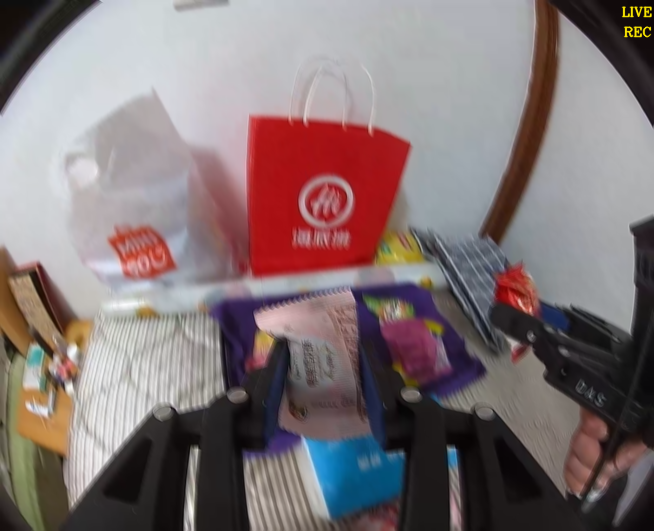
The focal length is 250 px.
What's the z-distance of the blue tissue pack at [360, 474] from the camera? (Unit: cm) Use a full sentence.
The blue tissue pack at [360, 474] sits 16.7 cm from the camera.
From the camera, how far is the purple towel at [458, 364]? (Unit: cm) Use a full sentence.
Along the camera's viewing axis, the purple towel at [458, 364] is 31.8 cm out.
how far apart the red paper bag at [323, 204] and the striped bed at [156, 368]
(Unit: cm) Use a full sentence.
The striped bed at [156, 368] lies at a distance from the red paper bag at [323, 204] of about 33.4 cm.
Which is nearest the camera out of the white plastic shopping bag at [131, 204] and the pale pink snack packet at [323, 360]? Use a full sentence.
The nearer to the camera, of the white plastic shopping bag at [131, 204] and the pale pink snack packet at [323, 360], is the pale pink snack packet.
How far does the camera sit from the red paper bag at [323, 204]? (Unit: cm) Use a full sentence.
The red paper bag at [323, 204] lies at roughly 36.3 cm from the camera.
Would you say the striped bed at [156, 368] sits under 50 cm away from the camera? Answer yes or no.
yes
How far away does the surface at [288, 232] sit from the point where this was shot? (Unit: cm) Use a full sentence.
The range from the camera to the surface at [288, 232] is 38.0 cm.
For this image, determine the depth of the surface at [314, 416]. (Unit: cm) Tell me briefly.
The surface at [314, 416] is at a depth of 10.7 cm.
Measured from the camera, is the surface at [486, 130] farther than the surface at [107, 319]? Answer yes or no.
yes
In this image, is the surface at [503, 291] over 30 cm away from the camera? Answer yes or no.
no
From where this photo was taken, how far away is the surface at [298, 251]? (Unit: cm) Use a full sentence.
The z-distance from the camera to the surface at [298, 251] is 40.9 cm.
